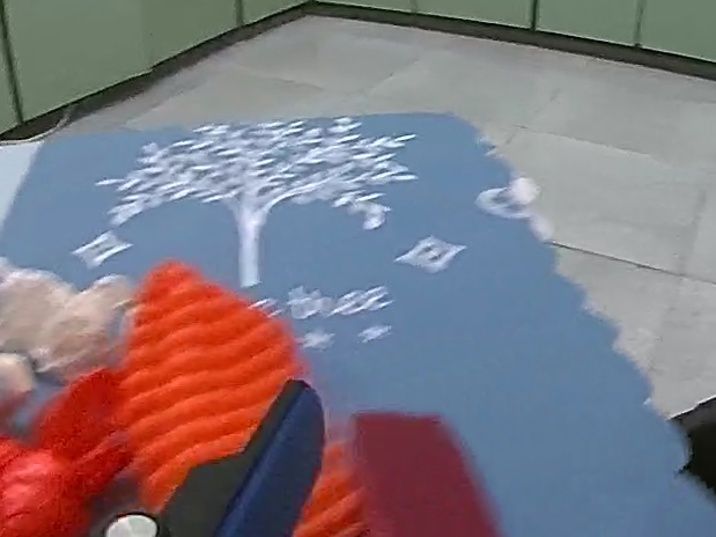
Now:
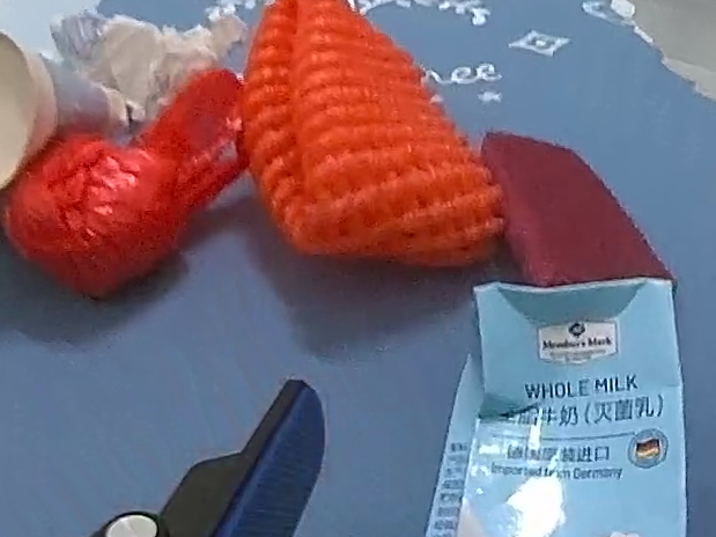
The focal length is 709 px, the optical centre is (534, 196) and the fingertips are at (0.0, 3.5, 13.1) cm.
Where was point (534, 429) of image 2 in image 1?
out of view
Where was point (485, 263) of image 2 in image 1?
out of view
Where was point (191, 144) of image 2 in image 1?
[84, 438]
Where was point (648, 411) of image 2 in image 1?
out of view
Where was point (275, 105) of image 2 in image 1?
[148, 414]
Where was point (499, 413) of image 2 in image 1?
out of view
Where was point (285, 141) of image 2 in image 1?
[157, 454]
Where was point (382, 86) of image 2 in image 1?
[246, 383]
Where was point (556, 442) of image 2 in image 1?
out of view
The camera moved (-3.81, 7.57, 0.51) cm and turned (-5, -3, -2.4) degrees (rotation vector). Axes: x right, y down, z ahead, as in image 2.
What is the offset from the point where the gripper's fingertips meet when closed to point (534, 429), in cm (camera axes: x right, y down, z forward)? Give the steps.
Same point in image 1: out of view, so can't triangulate
Depth by eye ≈ 14.9 cm
Right of the camera ≈ 0.0 cm
Down from the camera ≈ 5.1 cm
Offset = (right, down, depth) - fingertips = (0.0, 5.1, 14.9) - (0.0, 3.5, 13.1) = (0.0, 1.6, 1.8) cm
Between the fingers? no
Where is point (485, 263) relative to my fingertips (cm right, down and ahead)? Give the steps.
Same point in image 1: out of view, so can't triangulate
Depth by eye ≈ 21.6 cm
Right of the camera = (x - centre x) * depth / focal length = (485 - 534) * 21.6 / 709 = -1.5 cm
Down from the camera = (y - centre y) * depth / focal length = (263 - 196) * 21.6 / 709 = 2.0 cm
Offset = (right, down, depth) - fingertips = (-1.5, 2.0, 21.6) - (0.0, 3.5, 13.1) = (-1.5, -1.5, 8.5) cm
Between the fingers? no
